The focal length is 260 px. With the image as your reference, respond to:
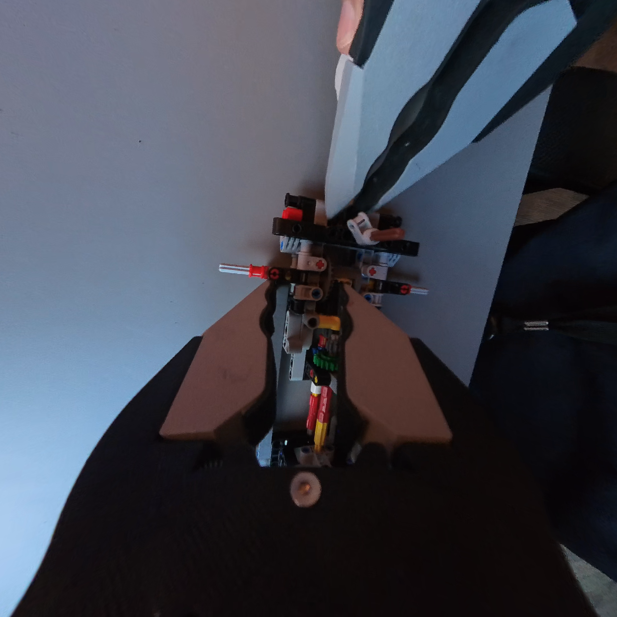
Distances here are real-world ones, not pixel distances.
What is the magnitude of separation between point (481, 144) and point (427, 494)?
0.219 metres

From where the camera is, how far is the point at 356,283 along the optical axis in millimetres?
154

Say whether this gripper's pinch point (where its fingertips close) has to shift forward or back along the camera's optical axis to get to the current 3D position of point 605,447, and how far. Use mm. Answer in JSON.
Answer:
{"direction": "forward", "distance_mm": 23}

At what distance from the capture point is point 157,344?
0.500ft

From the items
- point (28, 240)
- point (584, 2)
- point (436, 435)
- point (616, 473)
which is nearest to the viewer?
point (436, 435)

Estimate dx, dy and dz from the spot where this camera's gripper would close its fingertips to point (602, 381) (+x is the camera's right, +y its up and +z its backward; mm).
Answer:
(206, -66, -29)

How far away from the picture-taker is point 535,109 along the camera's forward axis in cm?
18.3

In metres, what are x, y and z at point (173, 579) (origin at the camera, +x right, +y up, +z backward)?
(-0.021, -0.042, -0.040)

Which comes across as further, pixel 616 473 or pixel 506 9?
pixel 616 473

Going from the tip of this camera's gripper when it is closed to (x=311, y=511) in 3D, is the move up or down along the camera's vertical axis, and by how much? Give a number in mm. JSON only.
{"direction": "down", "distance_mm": 52}

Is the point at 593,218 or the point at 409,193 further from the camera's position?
the point at 593,218

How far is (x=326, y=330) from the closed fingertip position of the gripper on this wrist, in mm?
31

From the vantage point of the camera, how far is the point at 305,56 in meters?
0.142

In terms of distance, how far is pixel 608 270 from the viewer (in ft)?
0.615

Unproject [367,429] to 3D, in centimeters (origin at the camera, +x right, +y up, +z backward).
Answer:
(1.5, -3.2, -6.8)

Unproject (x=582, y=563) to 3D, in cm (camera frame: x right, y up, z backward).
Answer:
(181.4, -168.8, -171.6)

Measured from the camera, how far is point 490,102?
101 millimetres

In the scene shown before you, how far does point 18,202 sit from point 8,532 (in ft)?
0.616

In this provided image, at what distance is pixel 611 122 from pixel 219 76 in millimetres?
330

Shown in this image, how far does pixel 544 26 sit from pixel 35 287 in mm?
237

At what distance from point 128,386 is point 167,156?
131 mm

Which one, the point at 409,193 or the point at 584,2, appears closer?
the point at 584,2

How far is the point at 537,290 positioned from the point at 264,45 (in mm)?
264

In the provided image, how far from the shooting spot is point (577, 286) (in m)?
0.201

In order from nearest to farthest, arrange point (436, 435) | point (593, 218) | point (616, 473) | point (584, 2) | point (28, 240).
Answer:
point (436, 435)
point (584, 2)
point (28, 240)
point (616, 473)
point (593, 218)

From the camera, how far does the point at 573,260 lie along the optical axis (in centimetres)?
20.4

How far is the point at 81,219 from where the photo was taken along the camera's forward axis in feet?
0.431
